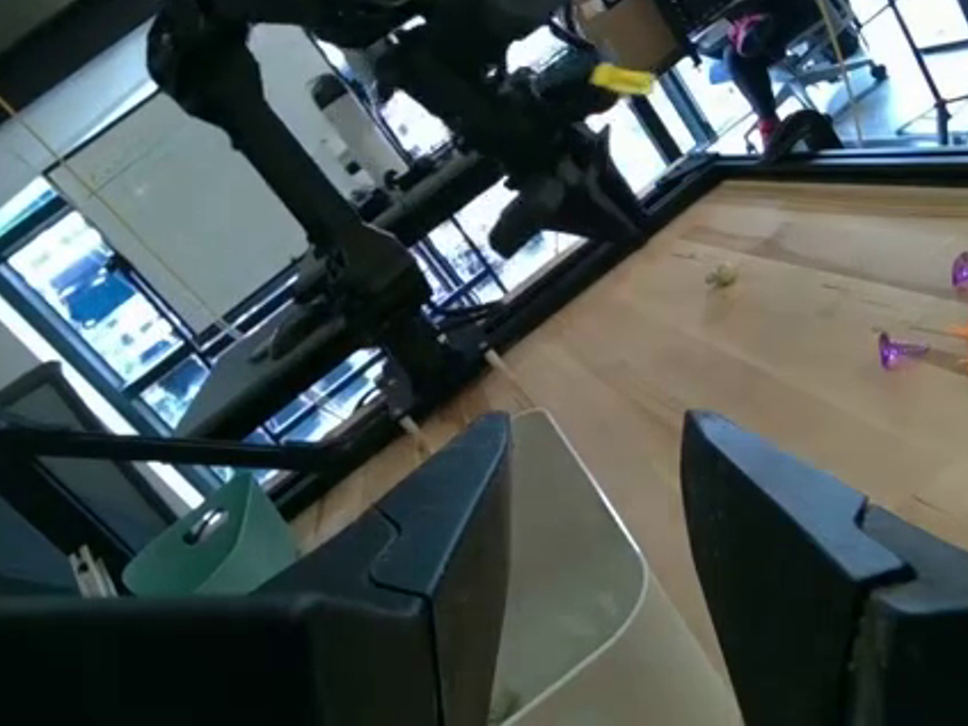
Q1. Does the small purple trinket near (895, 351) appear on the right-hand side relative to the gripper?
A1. Yes

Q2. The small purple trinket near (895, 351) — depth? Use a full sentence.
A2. The small purple trinket near (895, 351) lies at roughly 39.0 cm from the camera.

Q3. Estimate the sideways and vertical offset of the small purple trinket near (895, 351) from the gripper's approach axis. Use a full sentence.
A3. It's 17.9 cm right and 9.9 cm down in the gripper's frame.

